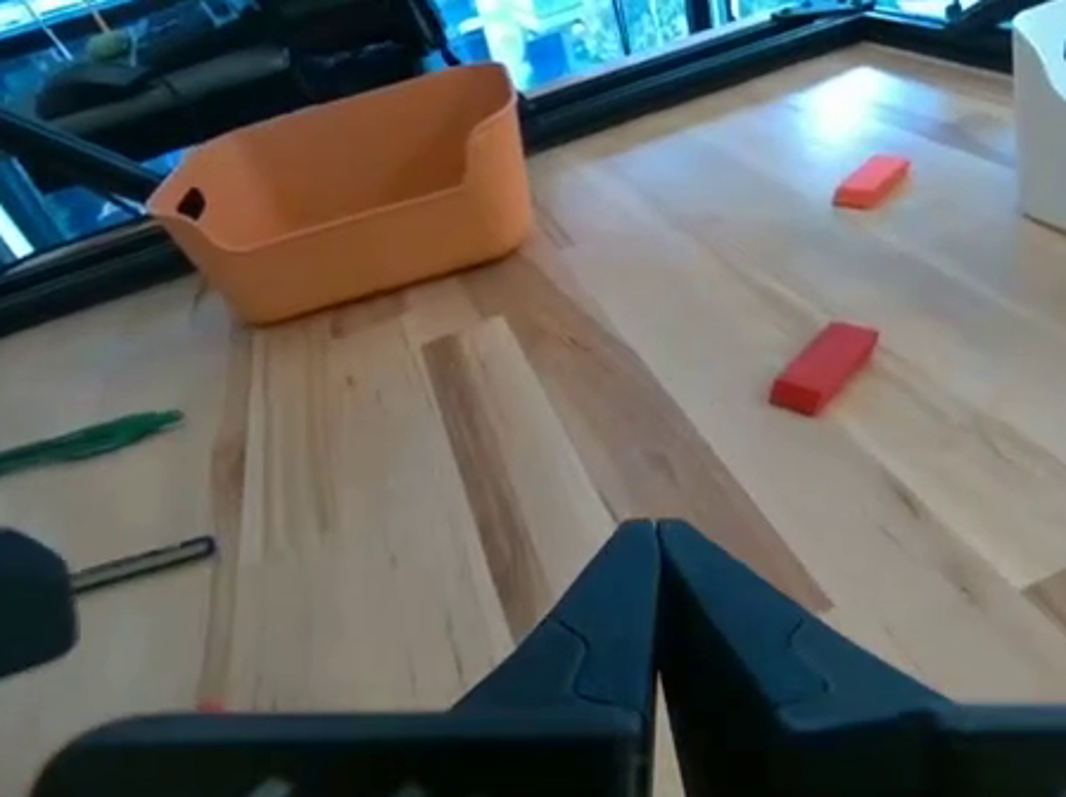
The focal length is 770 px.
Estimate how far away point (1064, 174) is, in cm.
32.0
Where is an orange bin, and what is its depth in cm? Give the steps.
Position in the image: (328, 236)
Edges: (180, 246), (521, 150)
Size in the image = sqrt((521 - 180)**2 + (246 - 150)**2) = 354 px
True size ~ 18.3 cm
Depth = focal length * true size / size in the image = 770 * 18.3 / 354 = 39.8 cm
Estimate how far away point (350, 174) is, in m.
0.51
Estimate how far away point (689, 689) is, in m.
0.08
